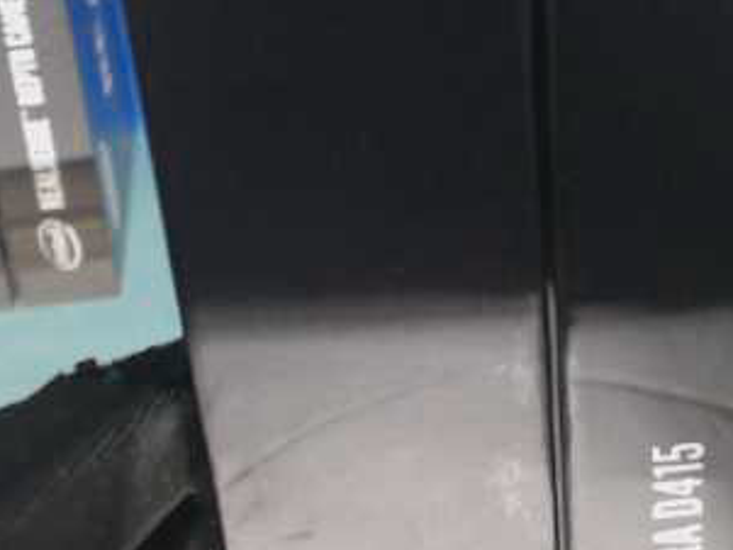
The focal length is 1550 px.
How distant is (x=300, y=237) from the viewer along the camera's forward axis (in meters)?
0.125

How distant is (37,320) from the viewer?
1.122 ft

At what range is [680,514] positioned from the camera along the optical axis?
138mm

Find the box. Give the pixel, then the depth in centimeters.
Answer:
(456, 88), 11.9 centimeters

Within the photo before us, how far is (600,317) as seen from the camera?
0.421ft

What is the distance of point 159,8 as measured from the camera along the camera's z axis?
0.116 m

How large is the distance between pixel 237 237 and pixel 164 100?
0.013 m

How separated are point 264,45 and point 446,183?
1.8 cm

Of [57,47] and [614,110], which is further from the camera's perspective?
[57,47]

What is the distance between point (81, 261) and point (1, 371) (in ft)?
0.093

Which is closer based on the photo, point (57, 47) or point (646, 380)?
point (646, 380)

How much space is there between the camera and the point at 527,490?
137 mm

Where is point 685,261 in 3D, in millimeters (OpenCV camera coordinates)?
(26, -1, 126)

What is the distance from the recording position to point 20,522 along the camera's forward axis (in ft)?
0.357

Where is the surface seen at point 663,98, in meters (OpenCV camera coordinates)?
(0.023, -0.014, 0.119)

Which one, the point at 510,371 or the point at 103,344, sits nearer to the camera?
the point at 510,371

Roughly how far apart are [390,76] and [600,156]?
1.8 centimetres

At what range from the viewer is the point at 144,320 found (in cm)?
34.6
